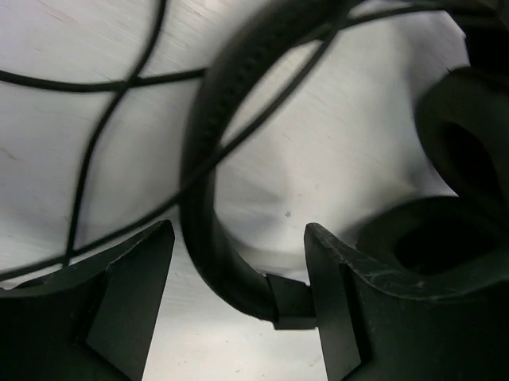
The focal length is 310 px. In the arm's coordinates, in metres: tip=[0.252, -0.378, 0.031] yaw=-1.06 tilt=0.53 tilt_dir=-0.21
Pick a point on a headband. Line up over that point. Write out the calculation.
Headband: at (208, 238)
Going straight down, the gripper lands at: (230, 216)
Offset right in the picture ≈ -0.016 m
Offset up in the picture ≈ 0.004 m
Picture right, in the arm's axes = (cos(yaw), sin(yaw)) = (cos(-1.06), sin(-1.06)) = (0.489, -0.872)
Picture up, in the arm's axes = (-sin(yaw), cos(yaw)) = (0.872, 0.489)
Move = offset right × picture right + offset up × picture up = -0.016 × (0.489, -0.872) + 0.004 × (0.872, 0.489) = (-0.004, 0.016) m
Target = tip + move = (0.252, -0.378) + (-0.004, 0.016) = (0.248, -0.362) m
Distance to move = √((-0.004)² + 0.016²) = 0.016 m
Lined up before the move (within 0.02 m)? 0.016 < 0.02, so yes
